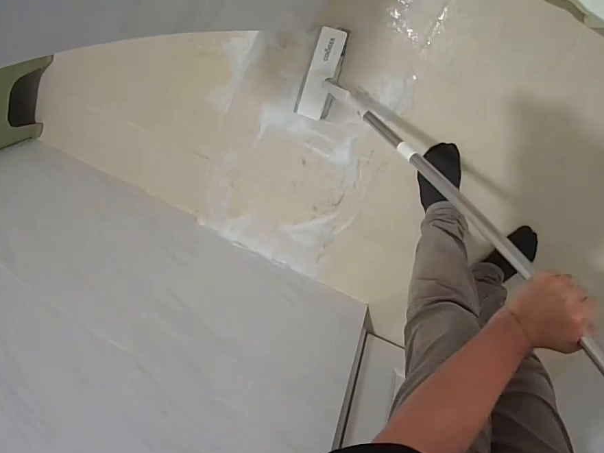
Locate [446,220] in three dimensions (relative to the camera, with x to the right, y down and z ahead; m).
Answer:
(0.326, -0.017, 0.920)

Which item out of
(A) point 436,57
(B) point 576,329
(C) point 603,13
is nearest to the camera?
(B) point 576,329

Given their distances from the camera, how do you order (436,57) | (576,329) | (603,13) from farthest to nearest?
(436,57) → (603,13) → (576,329)

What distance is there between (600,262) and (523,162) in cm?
36.6

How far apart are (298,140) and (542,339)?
775 mm

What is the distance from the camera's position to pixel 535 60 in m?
0.812

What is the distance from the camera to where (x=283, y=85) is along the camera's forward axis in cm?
101.0

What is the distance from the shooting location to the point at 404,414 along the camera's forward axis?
1.058ft

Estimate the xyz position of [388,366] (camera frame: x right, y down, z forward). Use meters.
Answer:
(0.240, 0.397, 1.134)

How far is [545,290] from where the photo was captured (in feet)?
1.374

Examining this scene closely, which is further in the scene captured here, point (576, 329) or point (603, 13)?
point (603, 13)

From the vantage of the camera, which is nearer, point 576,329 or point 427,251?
point 576,329

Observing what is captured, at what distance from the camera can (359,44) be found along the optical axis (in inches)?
36.76

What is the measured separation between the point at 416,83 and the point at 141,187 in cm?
86.4

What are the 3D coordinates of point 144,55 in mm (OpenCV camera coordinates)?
(-488, -518, 1134)

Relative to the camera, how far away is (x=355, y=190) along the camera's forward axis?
107.8 centimetres

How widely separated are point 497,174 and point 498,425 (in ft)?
2.054

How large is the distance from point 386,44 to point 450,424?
848 mm

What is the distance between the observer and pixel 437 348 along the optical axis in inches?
23.00

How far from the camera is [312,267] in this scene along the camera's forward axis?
1.220 metres

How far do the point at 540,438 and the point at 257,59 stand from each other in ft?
3.377

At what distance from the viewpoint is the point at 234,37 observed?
1010mm
